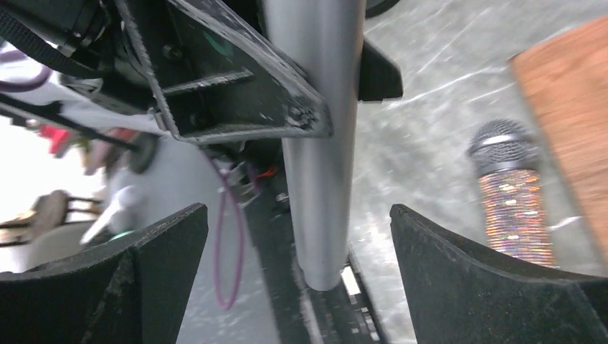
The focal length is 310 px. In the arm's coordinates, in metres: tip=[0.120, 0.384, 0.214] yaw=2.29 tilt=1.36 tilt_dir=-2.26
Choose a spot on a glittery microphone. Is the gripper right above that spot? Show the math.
Glittery microphone: pixel (503, 150)
Where the gripper would land: (303, 211)
Offset right in the picture ≈ 0.085 m
Offset up in the picture ≈ 0.071 m
Picture right, in the arm's axes = (cos(yaw), sin(yaw)) = (cos(2.29), sin(2.29)) = (-0.659, 0.752)
Picture up, in the arm's axes = (-sin(yaw), cos(yaw)) = (-0.752, -0.659)
Move = offset right × picture right + offset up × picture up = 0.085 × (-0.659, 0.752) + 0.071 × (-0.752, -0.659) = (-0.109, 0.017) m
Target = tip + move = (0.120, 0.384) + (-0.109, 0.017) = (0.011, 0.401) m
Distance to move = √((-0.109)² + 0.017²) = 0.110 m
Lined up (within 0.02 m)? 0.110 ≥ 0.02, so no
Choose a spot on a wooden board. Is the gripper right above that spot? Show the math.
Wooden board: pixel (560, 68)
Where the gripper would land: (303, 211)
Offset right in the picture ≈ 0.142 m
Offset up in the picture ≈ 0.149 m
Picture right, in the arm's axes = (cos(yaw), sin(yaw)) = (cos(2.29), sin(2.29)) = (-0.659, 0.752)
Picture up, in the arm's axes = (-sin(yaw), cos(yaw)) = (-0.752, -0.659)
Move = offset right × picture right + offset up × picture up = 0.142 × (-0.659, 0.752) + 0.149 × (-0.752, -0.659) = (-0.206, 0.009) m
Target = tip + move = (0.120, 0.384) + (-0.206, 0.009) = (-0.086, 0.393) m
Distance to move = √((-0.206)² + 0.009²) = 0.206 m
Lined up (within 0.02 m)? 0.206 ≥ 0.02, so no
